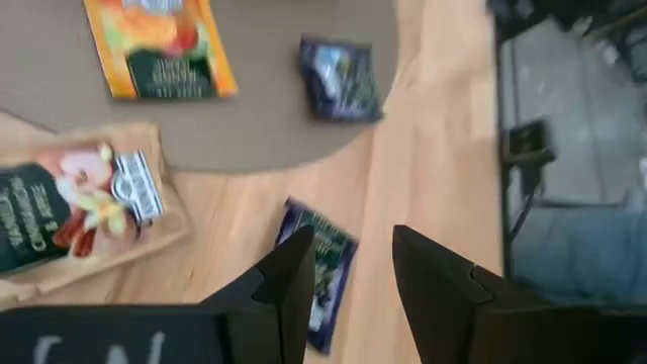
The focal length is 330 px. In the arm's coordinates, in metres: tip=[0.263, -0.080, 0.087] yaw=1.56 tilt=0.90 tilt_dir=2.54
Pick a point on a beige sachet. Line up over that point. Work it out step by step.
Beige sachet: pixel (70, 206)
Spot straight below the gripper: (246, 267)
Offset right in the image ≈ -0.085 m
Offset up in the image ≈ 0.020 m
Image right, in the arm's axes = (cos(yaw), sin(yaw)) = (cos(1.56), sin(1.56)) = (0.011, 1.000)
Image up, in the arm's axes = (-sin(yaw), cos(yaw)) = (-1.000, 0.011)
Move = offset right × image right + offset up × image up = -0.085 × (0.011, 1.000) + 0.020 × (-1.000, 0.011) = (-0.021, -0.085) m
Target = tip + move = (0.263, -0.080) + (-0.021, -0.085) = (0.242, -0.165) m
Length of the move = √((-0.021)² + (-0.085)²) = 0.088 m
Already lined up (within 0.02 m)? 0.088 ≥ 0.02, so no
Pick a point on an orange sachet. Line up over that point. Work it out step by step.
Orange sachet: pixel (162, 46)
Spot straight below the gripper: (246, 267)
Offset right in the image ≈ -0.065 m
Offset up in the image ≈ 0.114 m
Image right, in the arm's axes = (cos(yaw), sin(yaw)) = (cos(1.56), sin(1.56)) = (0.011, 1.000)
Image up, in the arm's axes = (-sin(yaw), cos(yaw)) = (-1.000, 0.011)
Move = offset right × image right + offset up × image up = -0.065 × (0.011, 1.000) + 0.114 × (-1.000, 0.011) = (-0.115, -0.064) m
Target = tip + move = (0.263, -0.080) + (-0.115, -0.064) = (0.148, -0.144) m
Length of the move = √((-0.115)² + (-0.064)²) = 0.132 m
Already lined up (within 0.02 m)? 0.132 ≥ 0.02, so no
